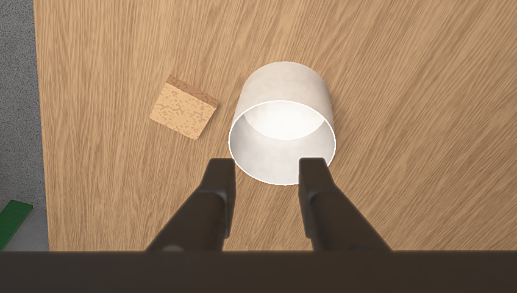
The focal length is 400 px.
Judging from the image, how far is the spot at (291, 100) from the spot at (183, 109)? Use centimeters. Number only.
16.1
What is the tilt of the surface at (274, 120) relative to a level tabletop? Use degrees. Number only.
0
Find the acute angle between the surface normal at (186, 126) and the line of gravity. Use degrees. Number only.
0
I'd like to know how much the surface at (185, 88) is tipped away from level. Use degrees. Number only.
89
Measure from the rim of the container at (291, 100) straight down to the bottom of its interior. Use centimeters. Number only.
8.3
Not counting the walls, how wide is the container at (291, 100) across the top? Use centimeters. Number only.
11.3
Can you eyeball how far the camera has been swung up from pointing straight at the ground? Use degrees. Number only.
39
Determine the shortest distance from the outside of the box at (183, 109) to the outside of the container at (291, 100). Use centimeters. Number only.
2.7
